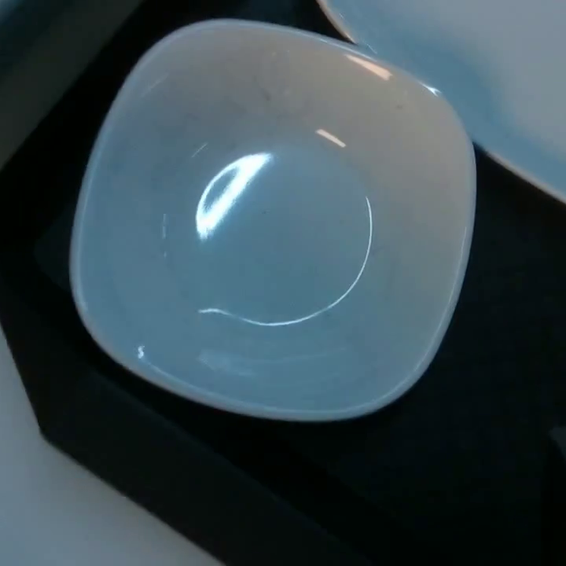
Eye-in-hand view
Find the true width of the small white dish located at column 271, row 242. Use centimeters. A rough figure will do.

Looks like 13 cm.

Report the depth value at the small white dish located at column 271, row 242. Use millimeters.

It's 255 mm away.

